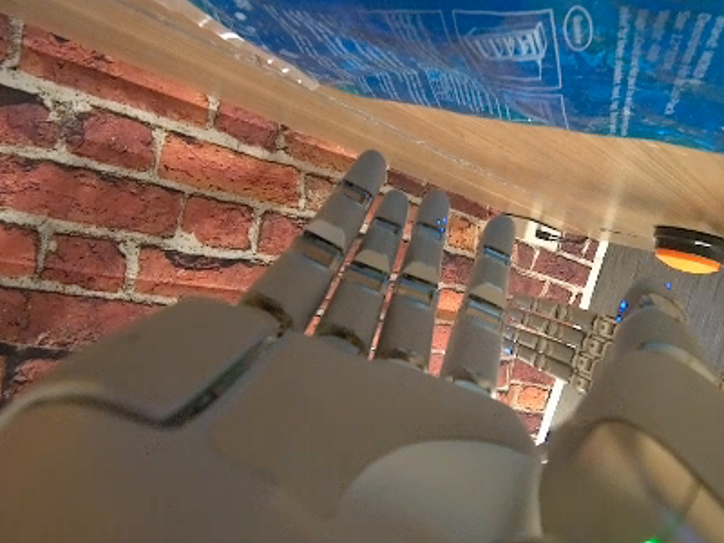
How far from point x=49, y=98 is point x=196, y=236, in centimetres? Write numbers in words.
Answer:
Twenty centimetres
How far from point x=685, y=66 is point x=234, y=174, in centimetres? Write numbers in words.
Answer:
Fifty-nine centimetres
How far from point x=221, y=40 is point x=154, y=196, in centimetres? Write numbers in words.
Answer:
Thirty-three centimetres
